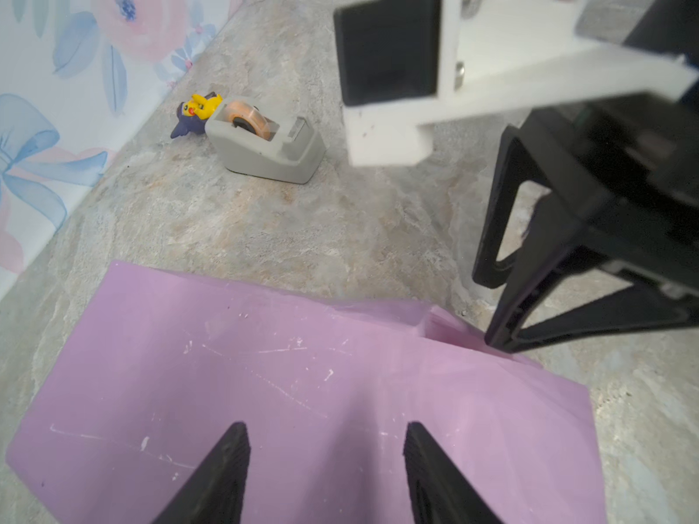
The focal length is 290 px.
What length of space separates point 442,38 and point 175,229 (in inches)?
12.48

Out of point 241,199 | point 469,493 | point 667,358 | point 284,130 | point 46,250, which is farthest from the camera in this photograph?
point 46,250

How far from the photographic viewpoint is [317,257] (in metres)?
0.27

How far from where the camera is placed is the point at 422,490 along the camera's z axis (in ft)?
0.26

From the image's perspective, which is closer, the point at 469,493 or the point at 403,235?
the point at 469,493

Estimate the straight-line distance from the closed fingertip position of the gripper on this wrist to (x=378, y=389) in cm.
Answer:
4.5

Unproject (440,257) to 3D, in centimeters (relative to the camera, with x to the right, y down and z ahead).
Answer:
(7.2, -0.3, 24.3)

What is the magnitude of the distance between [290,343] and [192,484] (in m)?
0.09

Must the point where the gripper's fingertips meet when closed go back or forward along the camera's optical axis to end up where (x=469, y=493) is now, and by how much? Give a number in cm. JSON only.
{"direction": "back", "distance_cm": 2.7}

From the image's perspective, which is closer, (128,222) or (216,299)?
(216,299)

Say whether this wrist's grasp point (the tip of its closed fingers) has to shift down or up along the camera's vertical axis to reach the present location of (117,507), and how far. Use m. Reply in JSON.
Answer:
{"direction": "down", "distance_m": 0.057}

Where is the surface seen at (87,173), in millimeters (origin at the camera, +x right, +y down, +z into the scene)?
(-377, -119, 398)

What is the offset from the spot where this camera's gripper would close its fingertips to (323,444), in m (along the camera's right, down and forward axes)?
(-0.004, 0.022, 0.034)

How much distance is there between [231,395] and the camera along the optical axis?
143mm

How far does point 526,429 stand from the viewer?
4.62 inches

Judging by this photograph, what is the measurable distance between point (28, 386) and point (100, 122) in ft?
1.10

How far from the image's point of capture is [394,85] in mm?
94

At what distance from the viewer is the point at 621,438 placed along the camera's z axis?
17.6 cm

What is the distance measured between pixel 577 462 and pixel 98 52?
60.6 cm

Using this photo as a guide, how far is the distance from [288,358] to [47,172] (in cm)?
45.2

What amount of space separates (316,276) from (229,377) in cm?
12.1

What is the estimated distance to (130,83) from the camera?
1.391 ft

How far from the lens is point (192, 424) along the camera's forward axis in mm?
141

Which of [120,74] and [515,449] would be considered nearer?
[515,449]

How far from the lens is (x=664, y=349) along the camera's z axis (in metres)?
0.19

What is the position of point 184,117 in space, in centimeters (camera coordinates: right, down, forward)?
(-20.5, -16.7, 35.3)

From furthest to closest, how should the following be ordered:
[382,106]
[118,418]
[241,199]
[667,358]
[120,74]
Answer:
[120,74], [241,199], [667,358], [118,418], [382,106]
